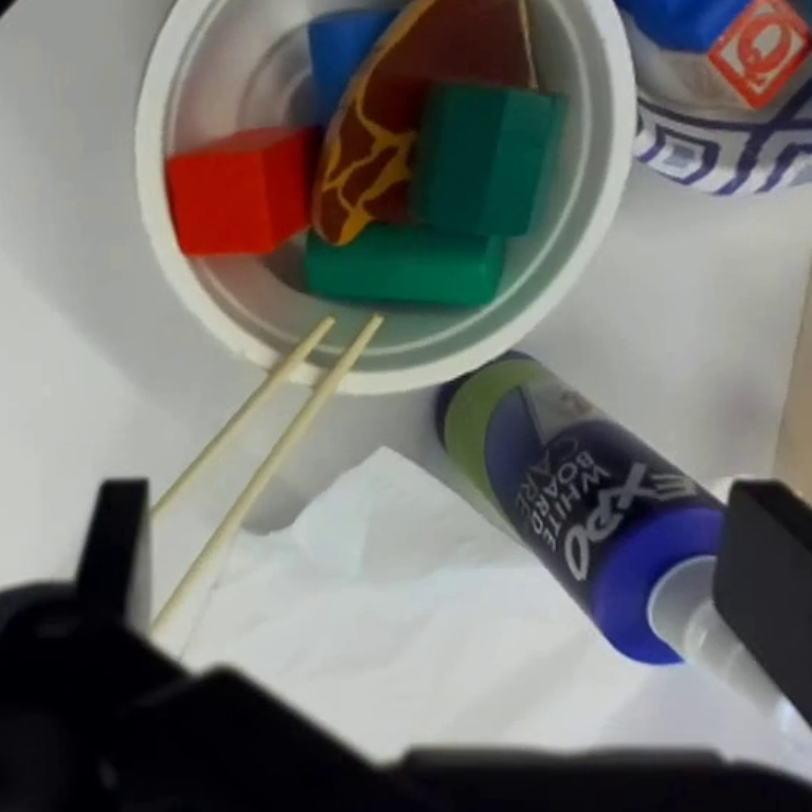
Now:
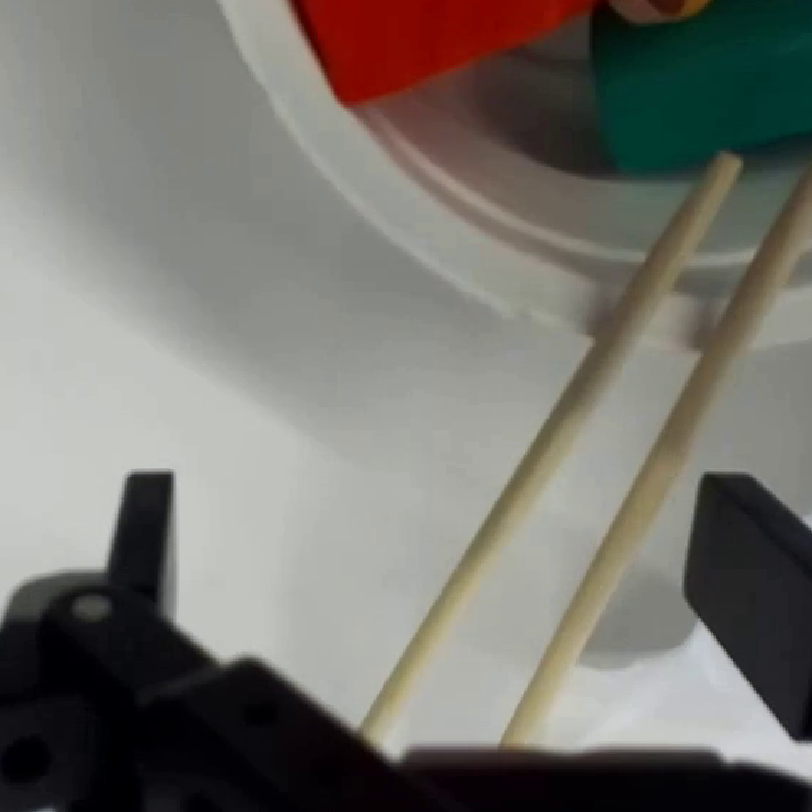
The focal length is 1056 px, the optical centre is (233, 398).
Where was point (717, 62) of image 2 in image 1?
[355, 262]
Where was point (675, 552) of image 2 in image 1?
[312, 485]
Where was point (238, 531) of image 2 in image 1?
[84, 428]
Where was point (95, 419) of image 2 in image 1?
[20, 353]
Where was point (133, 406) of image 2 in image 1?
[43, 350]
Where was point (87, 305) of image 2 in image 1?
[30, 292]
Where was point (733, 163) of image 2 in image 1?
[336, 317]
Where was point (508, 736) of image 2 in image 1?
[201, 556]
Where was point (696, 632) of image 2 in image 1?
[313, 529]
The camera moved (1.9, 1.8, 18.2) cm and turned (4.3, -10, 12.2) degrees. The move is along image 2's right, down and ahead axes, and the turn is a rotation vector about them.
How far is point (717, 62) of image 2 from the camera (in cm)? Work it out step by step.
In image 1: (355, 262)
Lens distortion: small
Without the rotation = (355, 262) rotated by (-4.3, 10, -12.2) degrees = (520, 295)
Shift in y = 295 - 62 = 233 px
Pixels from centre = 295 - 398 = -103 px
Depth = (focal length * move down - pixels from centre * move ahead) / shift = (1056 * 1.8 - (-103) * 18.2) / 233 = (1900.8 - (-1874.6)) / 233 = 3775.4 / 233 = 16.2 cm
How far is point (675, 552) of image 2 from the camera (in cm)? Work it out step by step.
In image 1: (312, 485)
Lens distortion: small
Without the rotation = (312, 485) rotated by (-4.3, 10, -12.2) degrees = (528, 529)
Shift in x = 528 - 675 = -147 px
Pixels from centre = 528 - 233 = 295 px
Depth = (focal length * move right - pixels from centre * move ahead) / shift = (1056 * 1.9 - 295 * 18.2) / (-147) = (2006.4 - 5369) / (-147) = -3362.6 / (-147) = 22.9 cm
